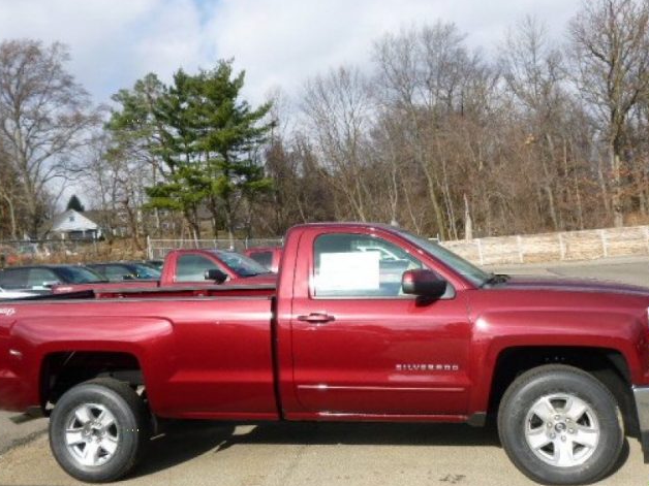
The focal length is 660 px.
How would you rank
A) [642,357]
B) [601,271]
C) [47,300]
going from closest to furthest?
[642,357] → [47,300] → [601,271]

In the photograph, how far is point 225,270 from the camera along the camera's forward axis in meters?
10.5

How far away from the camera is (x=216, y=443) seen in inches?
230

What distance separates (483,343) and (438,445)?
1335mm

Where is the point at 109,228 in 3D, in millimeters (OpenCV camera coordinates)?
(-20333, -1378, 62625)

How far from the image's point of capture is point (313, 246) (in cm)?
494

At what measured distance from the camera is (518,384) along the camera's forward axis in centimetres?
453

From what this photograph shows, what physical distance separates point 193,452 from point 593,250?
3524 cm

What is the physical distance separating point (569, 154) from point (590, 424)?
53.8 metres

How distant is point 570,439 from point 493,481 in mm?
603

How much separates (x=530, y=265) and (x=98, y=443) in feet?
109

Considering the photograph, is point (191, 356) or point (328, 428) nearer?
point (191, 356)

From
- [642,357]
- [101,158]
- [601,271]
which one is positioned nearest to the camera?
[642,357]

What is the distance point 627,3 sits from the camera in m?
46.7

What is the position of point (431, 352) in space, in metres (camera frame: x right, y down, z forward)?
(0.73, 0.75, 4.53)

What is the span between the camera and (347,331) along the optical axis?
4.64 meters

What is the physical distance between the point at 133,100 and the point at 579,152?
36189 mm

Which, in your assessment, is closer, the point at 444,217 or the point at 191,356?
the point at 191,356

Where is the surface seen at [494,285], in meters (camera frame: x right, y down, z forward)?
(1.26, 0.31, 4.90)

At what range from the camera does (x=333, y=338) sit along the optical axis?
15.3ft

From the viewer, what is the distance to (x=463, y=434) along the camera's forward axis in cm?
561

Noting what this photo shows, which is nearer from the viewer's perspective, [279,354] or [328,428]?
[279,354]

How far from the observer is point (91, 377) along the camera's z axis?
5446mm
